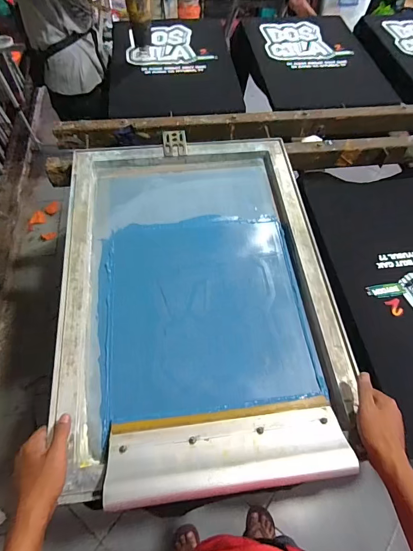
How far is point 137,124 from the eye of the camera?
92.6cm

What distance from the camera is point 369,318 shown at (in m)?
0.68

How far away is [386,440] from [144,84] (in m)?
1.13

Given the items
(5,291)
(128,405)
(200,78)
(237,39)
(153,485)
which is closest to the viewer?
(153,485)

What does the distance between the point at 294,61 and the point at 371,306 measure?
0.95m

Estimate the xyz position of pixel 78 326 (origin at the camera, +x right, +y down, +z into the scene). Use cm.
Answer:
(-21.5, 8.6, 59.2)

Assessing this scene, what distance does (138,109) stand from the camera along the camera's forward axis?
1.07m

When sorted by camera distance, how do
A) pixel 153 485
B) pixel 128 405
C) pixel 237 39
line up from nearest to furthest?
1. pixel 153 485
2. pixel 128 405
3. pixel 237 39

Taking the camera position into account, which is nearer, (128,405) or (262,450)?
(262,450)

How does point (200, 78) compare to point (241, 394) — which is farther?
point (200, 78)

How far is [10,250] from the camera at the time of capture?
1793 millimetres

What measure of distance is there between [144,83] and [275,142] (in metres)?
0.55

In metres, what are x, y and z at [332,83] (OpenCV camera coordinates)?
(0.420, -0.641, 1.171)

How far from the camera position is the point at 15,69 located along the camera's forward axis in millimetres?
2247

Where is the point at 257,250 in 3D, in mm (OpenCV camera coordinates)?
(101, -48, 690)

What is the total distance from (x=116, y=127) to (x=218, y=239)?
45.8 centimetres

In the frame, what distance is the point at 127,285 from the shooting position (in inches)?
25.88

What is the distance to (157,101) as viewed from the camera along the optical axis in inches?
43.18

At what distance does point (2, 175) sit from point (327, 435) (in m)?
2.21

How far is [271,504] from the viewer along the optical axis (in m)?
1.27

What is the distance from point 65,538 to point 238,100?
1.55m

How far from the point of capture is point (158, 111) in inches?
42.79

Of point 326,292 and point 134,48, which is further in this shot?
point 134,48
